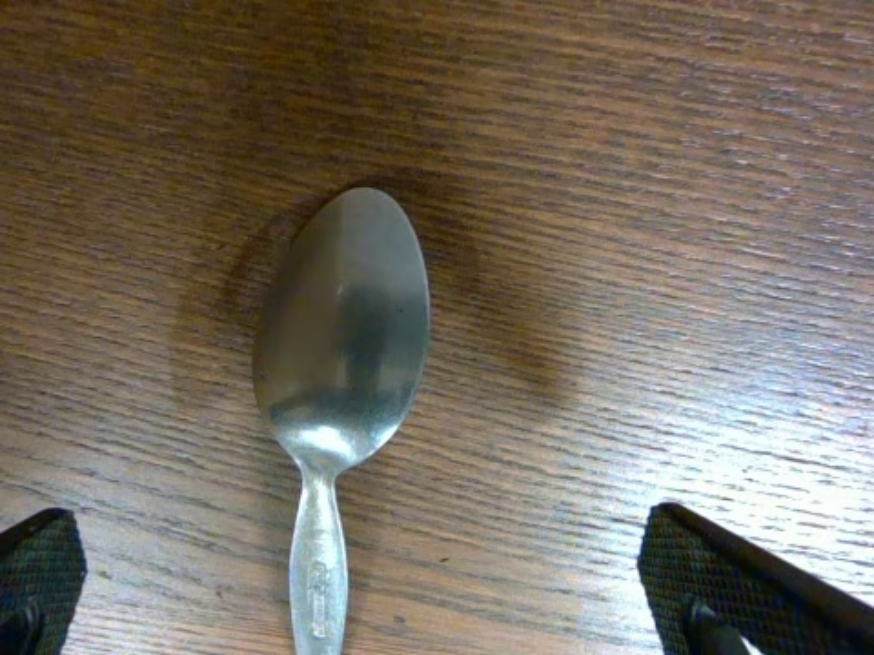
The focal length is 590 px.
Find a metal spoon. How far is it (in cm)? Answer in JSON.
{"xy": [343, 337], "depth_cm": 9.1}
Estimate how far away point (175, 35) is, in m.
0.090
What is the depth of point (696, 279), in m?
0.099
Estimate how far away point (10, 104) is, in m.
0.094
